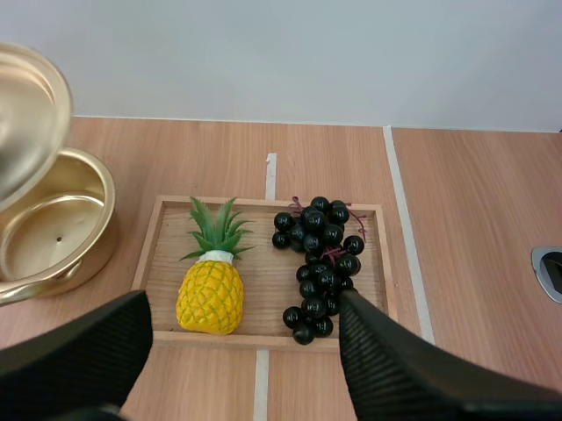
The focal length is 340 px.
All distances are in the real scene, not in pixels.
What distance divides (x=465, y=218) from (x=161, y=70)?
41.7 centimetres

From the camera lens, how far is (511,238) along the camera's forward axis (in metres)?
0.400

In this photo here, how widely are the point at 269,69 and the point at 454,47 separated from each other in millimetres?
216

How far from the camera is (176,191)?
0.424m

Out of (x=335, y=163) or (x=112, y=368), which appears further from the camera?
(x=335, y=163)

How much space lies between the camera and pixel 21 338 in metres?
0.329

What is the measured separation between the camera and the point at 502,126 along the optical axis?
487 millimetres

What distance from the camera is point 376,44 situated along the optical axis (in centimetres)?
38.4

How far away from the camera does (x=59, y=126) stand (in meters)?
0.286

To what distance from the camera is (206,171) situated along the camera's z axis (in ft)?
1.448

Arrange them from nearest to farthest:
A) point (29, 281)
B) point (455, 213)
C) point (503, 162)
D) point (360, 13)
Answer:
1. point (29, 281)
2. point (360, 13)
3. point (455, 213)
4. point (503, 162)

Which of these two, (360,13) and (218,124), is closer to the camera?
(360,13)

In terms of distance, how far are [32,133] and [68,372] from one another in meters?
0.287

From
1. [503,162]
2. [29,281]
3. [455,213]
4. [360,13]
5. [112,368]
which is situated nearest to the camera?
[112,368]

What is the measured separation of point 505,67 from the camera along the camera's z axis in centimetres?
40.6

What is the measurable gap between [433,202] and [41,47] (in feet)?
1.657

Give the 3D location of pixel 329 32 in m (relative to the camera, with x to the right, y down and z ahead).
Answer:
(0.049, -0.200, 0.373)

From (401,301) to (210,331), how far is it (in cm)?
19.9

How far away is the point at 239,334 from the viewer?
328 mm

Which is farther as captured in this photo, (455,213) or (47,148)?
(455,213)

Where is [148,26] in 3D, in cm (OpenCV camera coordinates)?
(-15.0, -20.6, 37.1)

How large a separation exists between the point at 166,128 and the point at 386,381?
18.65 inches

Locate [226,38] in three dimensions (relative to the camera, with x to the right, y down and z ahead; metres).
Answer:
(-0.065, -0.198, 0.381)
